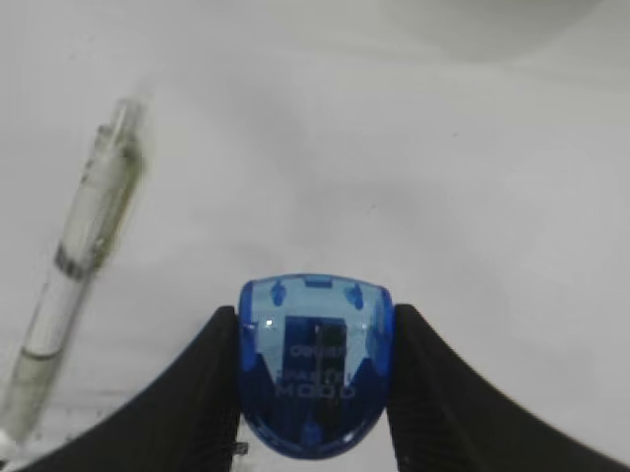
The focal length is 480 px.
Give me the depth of the blue translucent pencil sharpener @ (316, 369). Give it in cm. Use a full sentence.
Measured from the camera, the blue translucent pencil sharpener @ (316, 369) is 10.6 centimetres away.
From the camera's viewpoint, is the spot at (155, 372) closer in than the spot at (456, 360)? Answer yes or no.
No.
Camera-to-spot at (113, 372) range (cm)? Use a full sentence.
The z-distance from the camera to the spot at (113, 372) is 17.9 centimetres.
